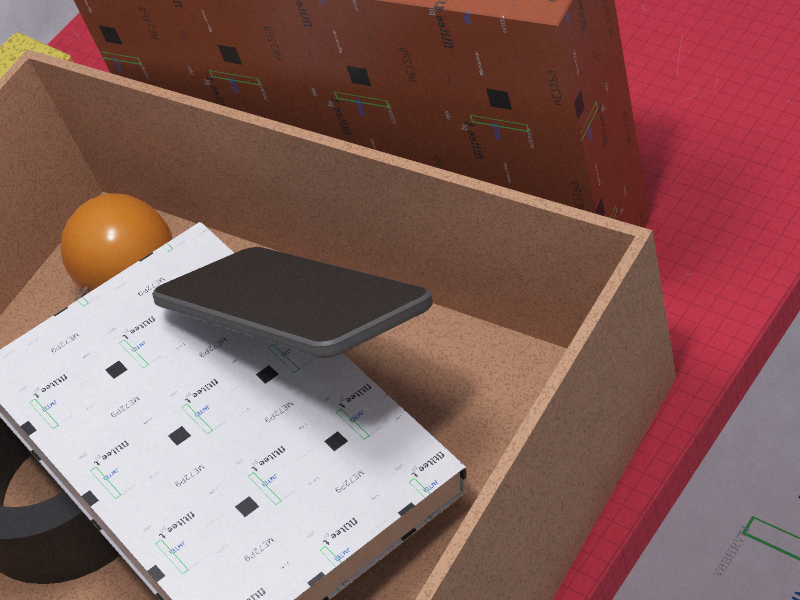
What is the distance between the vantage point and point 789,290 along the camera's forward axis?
847 millimetres

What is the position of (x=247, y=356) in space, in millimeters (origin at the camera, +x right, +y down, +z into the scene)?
(-78, 29, 819)

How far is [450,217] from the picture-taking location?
31.90 inches

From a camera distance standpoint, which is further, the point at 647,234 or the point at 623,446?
the point at 623,446

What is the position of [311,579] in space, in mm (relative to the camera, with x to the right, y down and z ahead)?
(-41, 129, 736)

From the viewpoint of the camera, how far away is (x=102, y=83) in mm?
896

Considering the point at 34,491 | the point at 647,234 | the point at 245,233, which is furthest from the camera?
the point at 245,233

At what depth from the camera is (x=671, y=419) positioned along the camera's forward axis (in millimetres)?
813

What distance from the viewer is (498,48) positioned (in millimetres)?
744

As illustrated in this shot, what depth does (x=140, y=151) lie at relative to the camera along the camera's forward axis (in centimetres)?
93.7

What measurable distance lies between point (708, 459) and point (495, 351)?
0.855 meters

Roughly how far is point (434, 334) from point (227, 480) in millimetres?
163

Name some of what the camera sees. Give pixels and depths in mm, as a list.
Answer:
- phone (293, 300): 771 mm

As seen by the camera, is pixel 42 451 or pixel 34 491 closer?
pixel 42 451

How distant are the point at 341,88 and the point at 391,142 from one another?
0.041 metres

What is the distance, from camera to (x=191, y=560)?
74.5 centimetres

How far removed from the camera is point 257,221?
92.8 centimetres

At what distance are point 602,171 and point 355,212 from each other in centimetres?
13.7
